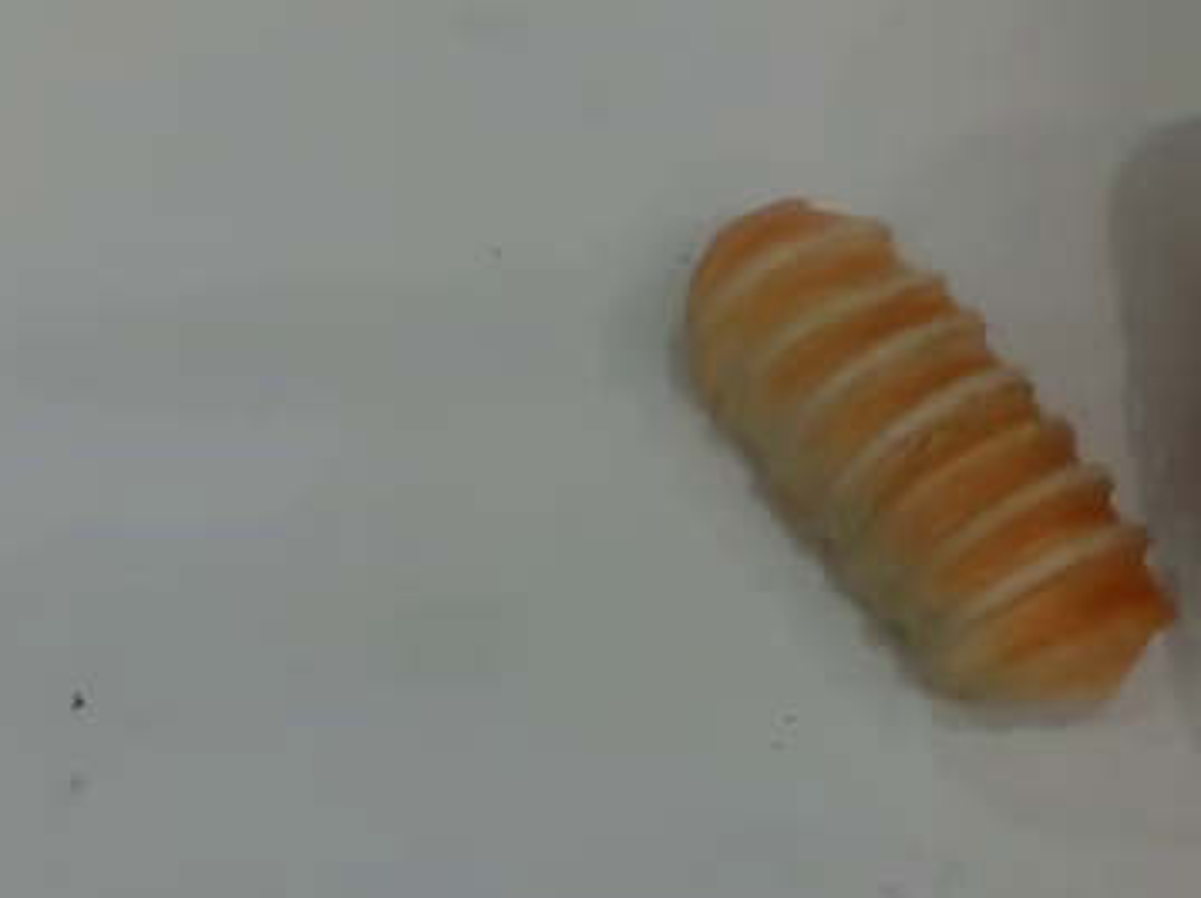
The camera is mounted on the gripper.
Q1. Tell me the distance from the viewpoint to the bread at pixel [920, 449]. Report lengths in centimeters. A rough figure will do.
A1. 47 cm

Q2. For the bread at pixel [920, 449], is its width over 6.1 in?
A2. No

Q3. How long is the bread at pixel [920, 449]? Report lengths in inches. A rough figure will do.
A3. 6 in

